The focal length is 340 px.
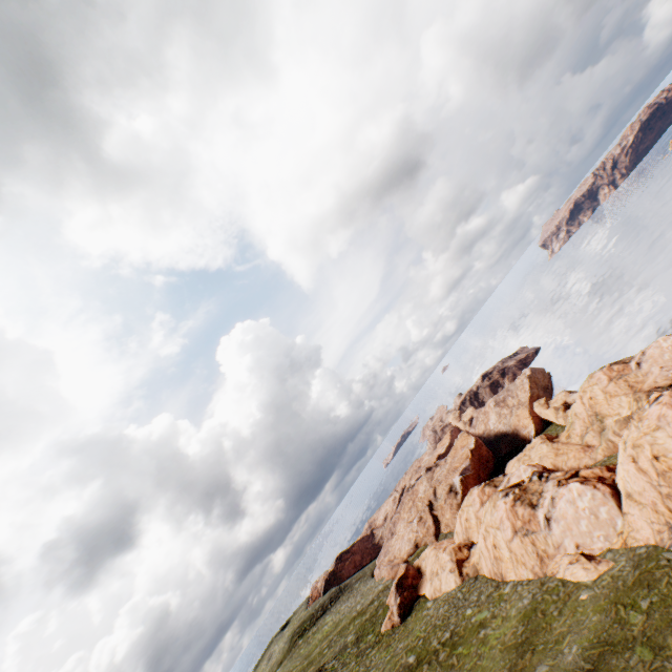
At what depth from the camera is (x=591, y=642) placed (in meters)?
19.0

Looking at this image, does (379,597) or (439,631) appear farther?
(379,597)

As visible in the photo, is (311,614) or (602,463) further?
(311,614)

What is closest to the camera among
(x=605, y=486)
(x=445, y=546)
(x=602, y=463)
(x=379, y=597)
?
(x=605, y=486)

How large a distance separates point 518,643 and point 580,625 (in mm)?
5004

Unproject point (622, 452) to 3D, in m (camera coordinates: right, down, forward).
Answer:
(23.40, 9.49, 27.48)

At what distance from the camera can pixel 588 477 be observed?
1249 inches

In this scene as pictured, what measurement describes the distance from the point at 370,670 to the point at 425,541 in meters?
30.7

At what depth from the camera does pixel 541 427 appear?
244ft

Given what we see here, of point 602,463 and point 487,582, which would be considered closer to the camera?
point 487,582

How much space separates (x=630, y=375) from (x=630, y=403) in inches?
207

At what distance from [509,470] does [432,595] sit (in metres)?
27.5

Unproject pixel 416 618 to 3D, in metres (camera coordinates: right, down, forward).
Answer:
(10.03, 35.35, 41.97)

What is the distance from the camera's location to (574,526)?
28.7 meters

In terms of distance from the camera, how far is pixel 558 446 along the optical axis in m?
51.3

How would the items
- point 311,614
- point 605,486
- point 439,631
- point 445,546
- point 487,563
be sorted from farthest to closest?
point 311,614, point 445,546, point 487,563, point 439,631, point 605,486

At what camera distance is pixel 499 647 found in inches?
984

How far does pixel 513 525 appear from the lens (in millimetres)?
33406

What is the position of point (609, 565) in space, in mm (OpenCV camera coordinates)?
(19932, 16718, 24484)

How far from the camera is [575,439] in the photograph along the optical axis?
165 ft

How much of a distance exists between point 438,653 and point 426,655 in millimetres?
1690

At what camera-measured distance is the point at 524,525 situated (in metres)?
32.5

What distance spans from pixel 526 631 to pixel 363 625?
1449 inches
